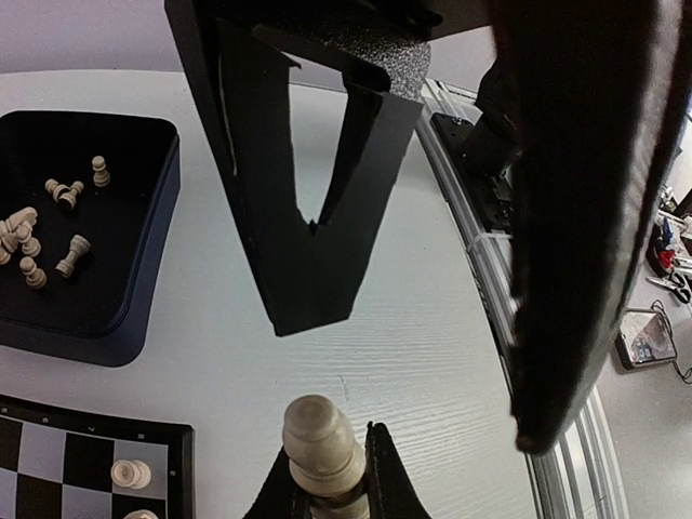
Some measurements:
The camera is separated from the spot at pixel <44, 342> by 17 centimetres.
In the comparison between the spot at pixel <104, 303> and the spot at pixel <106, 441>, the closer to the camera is the spot at pixel <106, 441>.
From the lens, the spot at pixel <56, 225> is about 24 centimetres away.
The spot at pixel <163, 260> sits 26 centimetres from the camera.
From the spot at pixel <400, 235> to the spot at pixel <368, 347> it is 12 centimetres.
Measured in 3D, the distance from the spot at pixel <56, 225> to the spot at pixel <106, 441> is 18 centimetres.
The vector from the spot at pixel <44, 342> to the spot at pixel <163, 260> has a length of 11 centimetres.
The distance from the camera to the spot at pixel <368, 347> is 27 centimetres.
